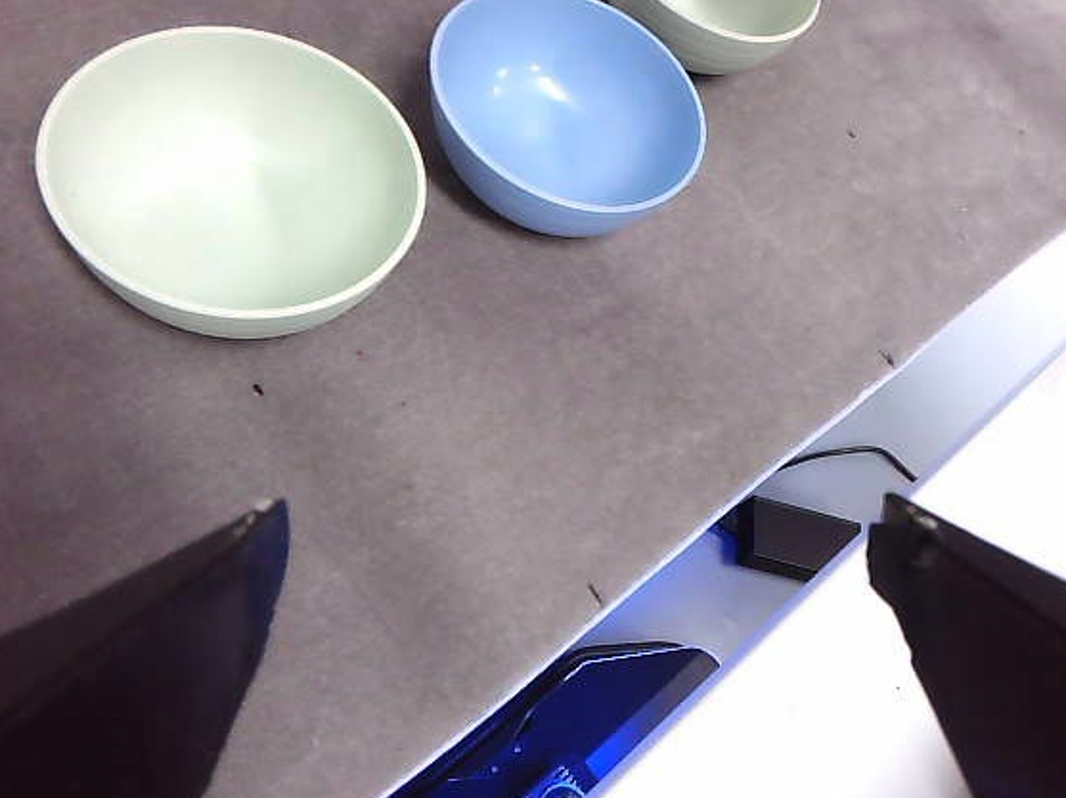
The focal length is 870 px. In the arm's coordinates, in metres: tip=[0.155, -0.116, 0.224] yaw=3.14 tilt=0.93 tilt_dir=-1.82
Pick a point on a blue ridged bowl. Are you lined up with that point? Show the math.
Blue ridged bowl: pixel (567, 106)
Where the gripper would land if lowered vertically: (397, 742)
Gap right in the picture ≈ 0.059 m
Gap up in the picture ≈ 0.316 m
Picture right, in the arm's axes = (cos(yaw), sin(yaw)) = (cos(3.14), sin(3.14)) = (-1.000, 0.002)
Picture up, in the arm's axes = (-sin(yaw), cos(yaw)) = (-0.002, -1.000)
Move = gap right × picture right + gap up × picture up = 0.059 × (-1.000, 0.002) + 0.316 × (-0.002, -1.000) = (-0.060, -0.316) m
Target = tip + move = (0.155, -0.116) + (-0.060, -0.316) = (0.095, -0.432) m
Distance to move = √((-0.060)² + (-0.316)²) = 0.322 m
Lined up (within 0.02 m)? 0.322 ≥ 0.02, so no
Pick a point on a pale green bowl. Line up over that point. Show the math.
Pale green bowl: pixel (232, 178)
Where the gripper would land if lowered vertically: (397, 742)
Gap right in the picture ≈ -0.094 m
Gap up in the picture ≈ 0.222 m
Picture right, in the arm's axes = (cos(yaw), sin(yaw)) = (cos(3.14), sin(3.14)) = (-1.000, 0.002)
Picture up, in the arm's axes = (-sin(yaw), cos(yaw)) = (-0.002, -1.000)
Move = gap right × picture right + gap up × picture up = -0.094 × (-1.000, 0.002) + 0.222 × (-0.002, -1.000) = (0.094, -0.222) m
Target = tip + move = (0.155, -0.116) + (0.094, -0.222) = (0.249, -0.338) m
Distance to move = √(0.094² + (-0.222)²) = 0.241 m
Lined up before moving (within 0.02 m)? 0.241 ≥ 0.02, so no
